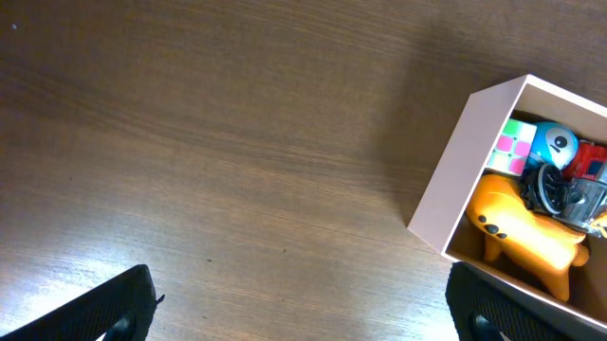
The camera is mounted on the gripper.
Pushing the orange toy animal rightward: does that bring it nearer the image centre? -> No.
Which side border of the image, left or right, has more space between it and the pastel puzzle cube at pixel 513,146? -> Left.
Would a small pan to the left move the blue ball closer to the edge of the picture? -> Yes.
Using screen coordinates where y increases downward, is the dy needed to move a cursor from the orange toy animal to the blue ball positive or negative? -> Negative.
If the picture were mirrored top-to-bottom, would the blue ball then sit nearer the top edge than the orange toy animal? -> No.
